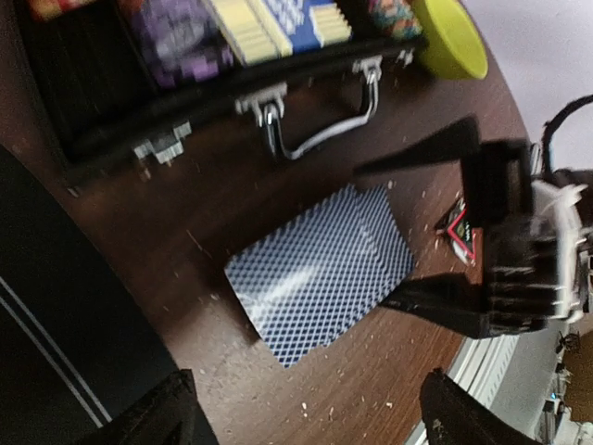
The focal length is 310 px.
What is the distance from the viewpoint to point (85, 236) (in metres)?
0.117

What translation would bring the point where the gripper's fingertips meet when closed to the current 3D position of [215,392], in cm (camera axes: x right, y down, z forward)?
(-4.9, 3.3, 5.3)

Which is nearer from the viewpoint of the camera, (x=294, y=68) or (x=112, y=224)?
(x=112, y=224)

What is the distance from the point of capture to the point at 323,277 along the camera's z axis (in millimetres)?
162

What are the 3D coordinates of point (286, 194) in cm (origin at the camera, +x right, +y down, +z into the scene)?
(-1.1, -2.2, 18.1)

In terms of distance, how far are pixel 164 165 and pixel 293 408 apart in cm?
15.7

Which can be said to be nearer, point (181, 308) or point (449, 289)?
point (181, 308)

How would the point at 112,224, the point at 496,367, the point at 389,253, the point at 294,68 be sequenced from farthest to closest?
the point at 496,367
the point at 389,253
the point at 294,68
the point at 112,224

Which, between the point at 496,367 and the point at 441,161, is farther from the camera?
the point at 496,367

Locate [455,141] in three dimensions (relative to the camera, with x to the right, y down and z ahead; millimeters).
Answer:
(77, -46, 143)

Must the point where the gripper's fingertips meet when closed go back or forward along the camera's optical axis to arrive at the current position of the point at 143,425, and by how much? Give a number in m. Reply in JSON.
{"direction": "back", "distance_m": 0.034}

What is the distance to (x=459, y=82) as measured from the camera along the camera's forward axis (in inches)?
13.06

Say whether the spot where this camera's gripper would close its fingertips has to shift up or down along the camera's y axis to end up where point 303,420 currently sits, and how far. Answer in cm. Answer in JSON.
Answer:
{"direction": "down", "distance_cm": 6.8}

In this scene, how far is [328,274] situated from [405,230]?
0.104 meters

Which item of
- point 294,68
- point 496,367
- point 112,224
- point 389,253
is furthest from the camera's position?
point 496,367

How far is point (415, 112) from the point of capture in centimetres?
26.4

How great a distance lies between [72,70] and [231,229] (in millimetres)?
119

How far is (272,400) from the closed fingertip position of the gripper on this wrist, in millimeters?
86

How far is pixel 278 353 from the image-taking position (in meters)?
0.146

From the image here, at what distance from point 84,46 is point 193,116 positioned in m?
0.081

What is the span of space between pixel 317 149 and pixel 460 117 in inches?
9.00

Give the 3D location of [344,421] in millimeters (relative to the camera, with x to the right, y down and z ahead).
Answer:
(27, 134, 191)

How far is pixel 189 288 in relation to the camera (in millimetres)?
145

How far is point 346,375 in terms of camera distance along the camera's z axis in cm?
19.5

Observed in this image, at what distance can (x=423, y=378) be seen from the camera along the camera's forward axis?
242mm

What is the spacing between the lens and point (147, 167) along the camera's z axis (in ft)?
0.452

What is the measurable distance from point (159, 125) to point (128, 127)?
0.013 metres
